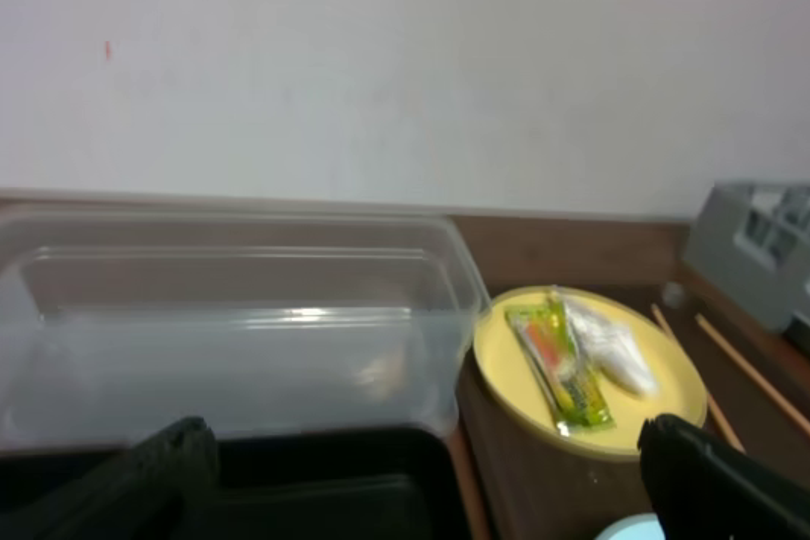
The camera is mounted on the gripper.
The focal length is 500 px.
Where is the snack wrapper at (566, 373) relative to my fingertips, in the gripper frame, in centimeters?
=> Move the gripper 11.3 cm to the right, 18.0 cm down and 25.0 cm forward.
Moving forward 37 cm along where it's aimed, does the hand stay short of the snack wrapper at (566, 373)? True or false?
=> false
